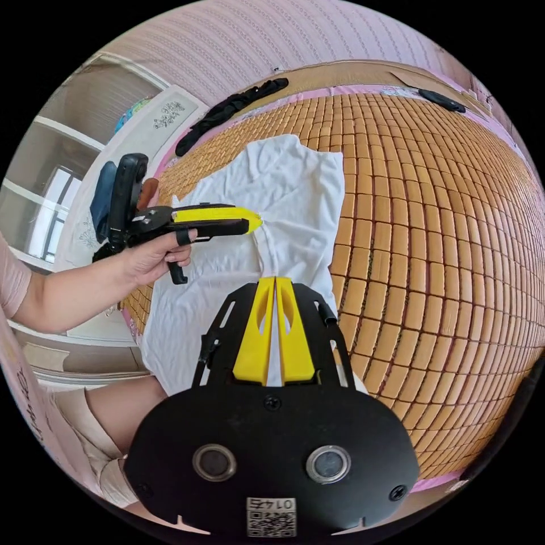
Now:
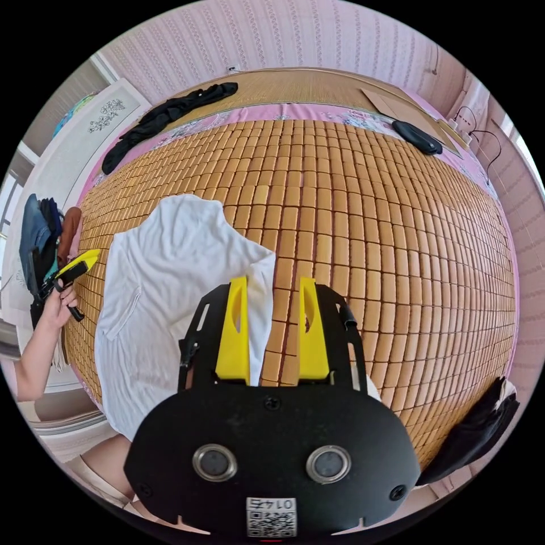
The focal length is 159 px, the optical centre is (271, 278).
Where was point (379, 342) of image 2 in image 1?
[442, 224]
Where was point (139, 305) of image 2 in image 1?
hidden
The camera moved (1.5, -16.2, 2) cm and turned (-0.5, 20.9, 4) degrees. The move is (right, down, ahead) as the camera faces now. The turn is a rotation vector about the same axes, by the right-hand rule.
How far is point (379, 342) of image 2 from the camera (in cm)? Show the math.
Match in image 1: (442, 224)
Lens distortion: too large to triangulate
Depth ≈ 16.5 cm
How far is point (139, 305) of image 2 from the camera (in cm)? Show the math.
Match in image 1: hidden, so can't triangulate
Depth ≈ 22.5 cm
